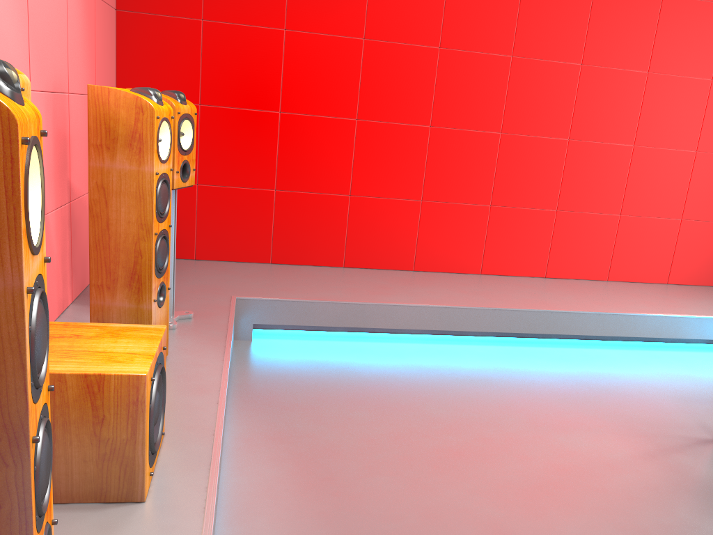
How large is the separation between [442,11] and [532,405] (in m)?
2.52

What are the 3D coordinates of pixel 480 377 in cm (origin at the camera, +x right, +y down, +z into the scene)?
(65, 58, 326)

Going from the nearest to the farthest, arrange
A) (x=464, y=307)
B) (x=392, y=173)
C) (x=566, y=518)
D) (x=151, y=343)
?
(x=151, y=343) < (x=566, y=518) < (x=464, y=307) < (x=392, y=173)

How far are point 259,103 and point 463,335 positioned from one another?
1952mm

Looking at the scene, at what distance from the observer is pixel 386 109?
4050 mm

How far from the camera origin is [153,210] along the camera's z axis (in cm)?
217

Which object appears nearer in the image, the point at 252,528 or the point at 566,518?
the point at 252,528

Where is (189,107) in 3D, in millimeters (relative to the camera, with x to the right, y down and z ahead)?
(-736, -703, 2715)

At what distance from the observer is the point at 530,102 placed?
4187mm

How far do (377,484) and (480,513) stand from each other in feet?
1.21

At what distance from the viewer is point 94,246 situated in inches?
86.7

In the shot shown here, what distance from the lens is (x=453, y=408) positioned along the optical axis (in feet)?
9.41

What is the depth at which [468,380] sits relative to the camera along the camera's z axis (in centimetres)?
320

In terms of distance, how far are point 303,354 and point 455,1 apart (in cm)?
244

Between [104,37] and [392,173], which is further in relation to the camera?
[392,173]

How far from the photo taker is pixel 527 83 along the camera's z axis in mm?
4153

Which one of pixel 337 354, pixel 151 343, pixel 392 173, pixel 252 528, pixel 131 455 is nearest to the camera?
pixel 131 455

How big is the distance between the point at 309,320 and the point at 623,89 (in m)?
2.72

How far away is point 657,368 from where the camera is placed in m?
3.63

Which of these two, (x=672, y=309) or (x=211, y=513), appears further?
(x=672, y=309)

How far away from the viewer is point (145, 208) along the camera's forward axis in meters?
2.17

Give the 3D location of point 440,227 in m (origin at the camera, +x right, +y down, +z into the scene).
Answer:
(0.59, -0.28, 4.31)

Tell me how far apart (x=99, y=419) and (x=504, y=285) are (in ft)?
10.3
